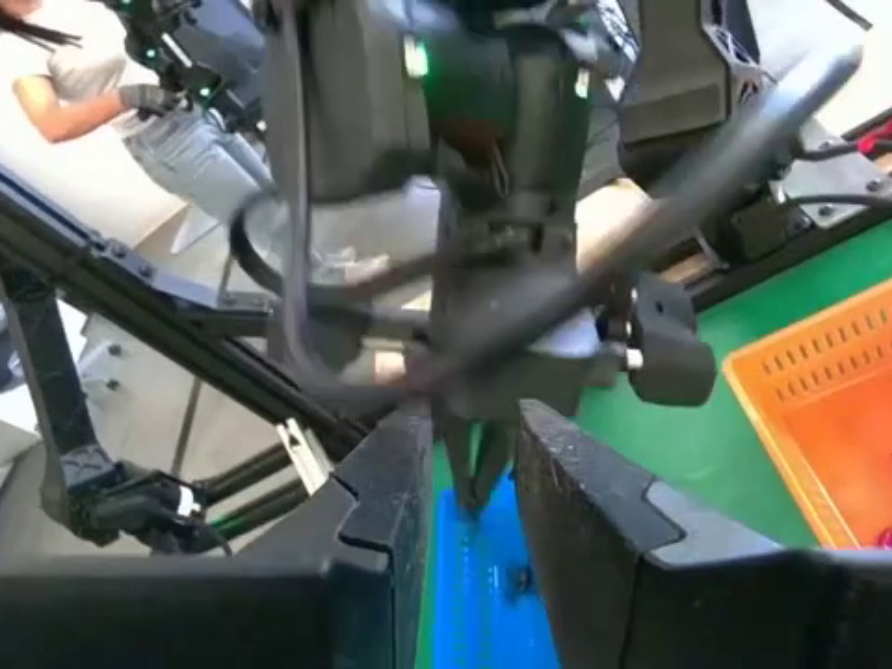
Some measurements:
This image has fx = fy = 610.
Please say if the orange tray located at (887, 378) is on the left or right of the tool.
Pretty sure it's right.
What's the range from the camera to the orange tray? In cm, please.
Somewhere near 33.8 cm.
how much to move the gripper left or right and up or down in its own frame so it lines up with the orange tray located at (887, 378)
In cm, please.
The gripper should go 24.8 cm right and 8.7 cm down.
